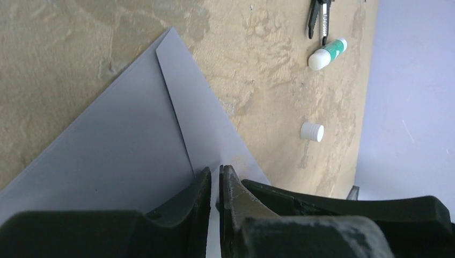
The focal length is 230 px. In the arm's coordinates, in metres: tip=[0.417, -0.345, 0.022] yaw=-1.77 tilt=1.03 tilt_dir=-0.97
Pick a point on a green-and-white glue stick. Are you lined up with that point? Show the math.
Green-and-white glue stick: pixel (327, 54)
Spot straight below the gripper: (209, 166)
Offset right in the picture ≈ 0.153 m
Offset up in the picture ≈ 0.087 m
Picture right, in the arm's axes = (cos(yaw), sin(yaw)) = (cos(-1.77), sin(-1.77)) = (-0.198, -0.980)
Picture up, in the arm's axes = (-sin(yaw), cos(yaw)) = (0.980, -0.198)
Move = offset right * picture right + offset up * picture up = 0.153 * (-0.198, -0.980) + 0.087 * (0.980, -0.198) = (0.055, -0.167) m
Target = tip + move = (0.417, -0.345) + (0.055, -0.167) = (0.472, -0.512) m
Distance to move = sqrt(0.055^2 + (-0.167)^2) = 0.176 m
Lined up (within 0.02 m)? 0.176 >= 0.02, so no
